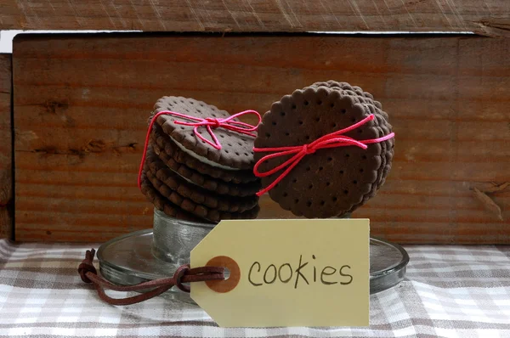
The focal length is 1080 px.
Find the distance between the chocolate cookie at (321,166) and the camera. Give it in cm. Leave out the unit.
51.6

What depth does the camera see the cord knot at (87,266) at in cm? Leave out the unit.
55.6

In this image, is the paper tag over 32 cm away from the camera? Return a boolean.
True

